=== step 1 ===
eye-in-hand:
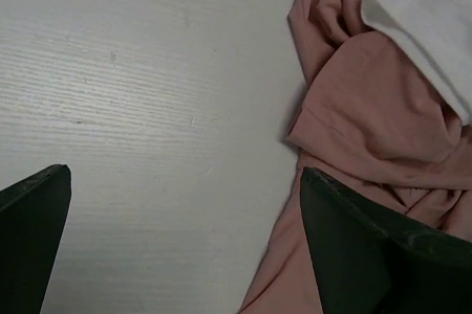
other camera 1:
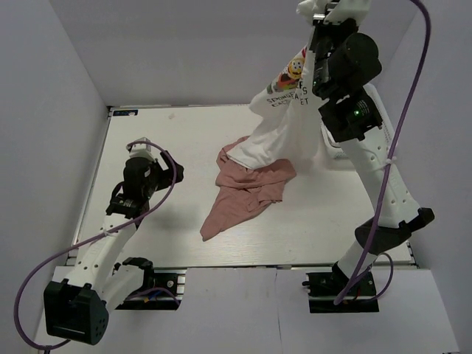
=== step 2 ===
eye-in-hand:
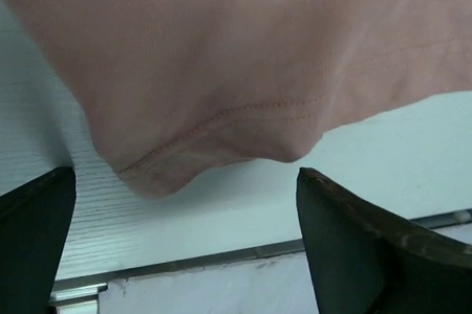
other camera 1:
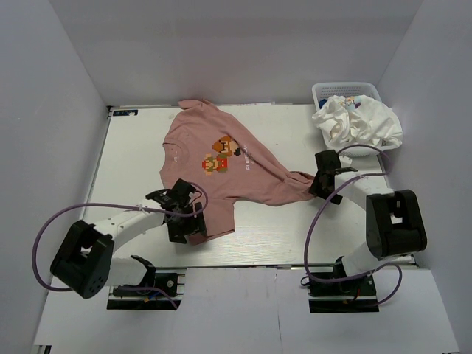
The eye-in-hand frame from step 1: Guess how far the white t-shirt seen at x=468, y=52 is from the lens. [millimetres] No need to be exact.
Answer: Depth: 301 mm.
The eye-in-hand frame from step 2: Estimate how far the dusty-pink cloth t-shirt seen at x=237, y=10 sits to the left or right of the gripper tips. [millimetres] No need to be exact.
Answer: Should be 17 mm right.
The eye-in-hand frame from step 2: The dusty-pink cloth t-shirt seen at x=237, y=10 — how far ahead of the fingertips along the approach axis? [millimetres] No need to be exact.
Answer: It's 21 mm.
